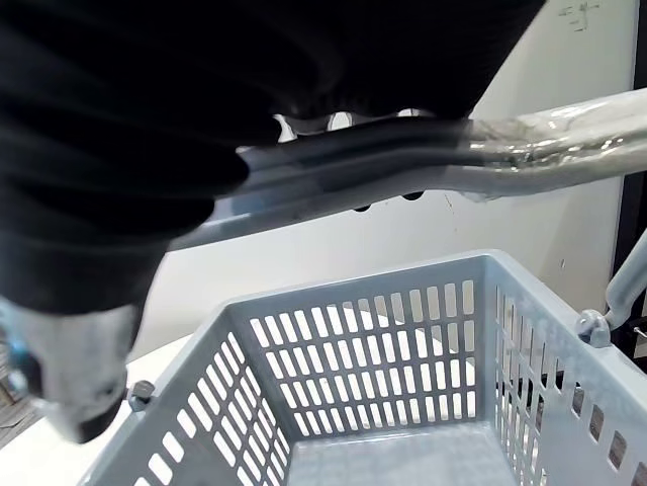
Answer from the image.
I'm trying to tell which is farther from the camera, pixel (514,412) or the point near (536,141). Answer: pixel (514,412)
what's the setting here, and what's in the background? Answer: Looks like an indoor space with a plain white wall or panel behind everything.
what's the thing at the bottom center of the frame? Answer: an empty grey slotted plastic basket
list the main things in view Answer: grey plastic basket, grey tubular bar with clear wrap, black ribbed cover, white wall
